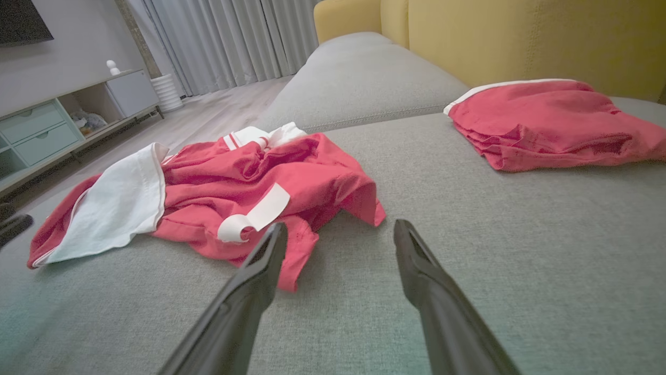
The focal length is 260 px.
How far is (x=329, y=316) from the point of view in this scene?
154 mm

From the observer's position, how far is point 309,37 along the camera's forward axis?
3.269 m

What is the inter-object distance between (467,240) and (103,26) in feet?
11.937

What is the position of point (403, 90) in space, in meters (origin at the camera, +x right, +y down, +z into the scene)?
(0.163, -0.224, 0.626)

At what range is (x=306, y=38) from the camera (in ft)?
10.750

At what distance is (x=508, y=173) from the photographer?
23.2 centimetres

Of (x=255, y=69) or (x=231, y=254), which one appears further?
(x=255, y=69)

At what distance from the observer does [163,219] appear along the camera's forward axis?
0.818 feet

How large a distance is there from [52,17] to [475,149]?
3.275m

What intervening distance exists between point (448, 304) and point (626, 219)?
0.659 ft

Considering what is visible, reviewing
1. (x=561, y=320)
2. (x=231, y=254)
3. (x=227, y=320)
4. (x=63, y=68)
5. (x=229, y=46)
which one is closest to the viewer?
(x=227, y=320)

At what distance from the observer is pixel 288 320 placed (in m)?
0.157

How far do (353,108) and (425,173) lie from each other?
38.7 centimetres

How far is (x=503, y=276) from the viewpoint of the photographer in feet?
0.503

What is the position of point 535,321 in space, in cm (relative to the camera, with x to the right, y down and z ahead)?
(10.7, 7.1, 13.0)

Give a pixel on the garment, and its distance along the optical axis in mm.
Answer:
(250,171), 258 mm

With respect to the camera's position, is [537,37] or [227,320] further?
[537,37]

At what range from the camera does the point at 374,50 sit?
1.211 metres
